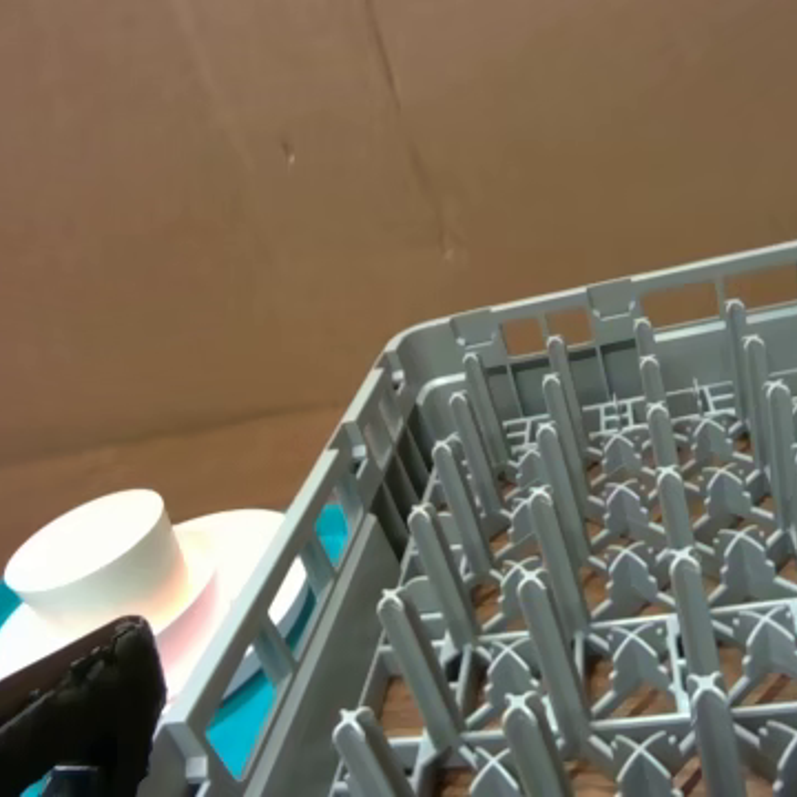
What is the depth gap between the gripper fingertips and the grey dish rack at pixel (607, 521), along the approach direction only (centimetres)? 25.3 cm
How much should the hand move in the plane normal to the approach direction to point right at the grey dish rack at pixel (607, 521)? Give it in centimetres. right by 5.6 cm, down by 15.1 cm
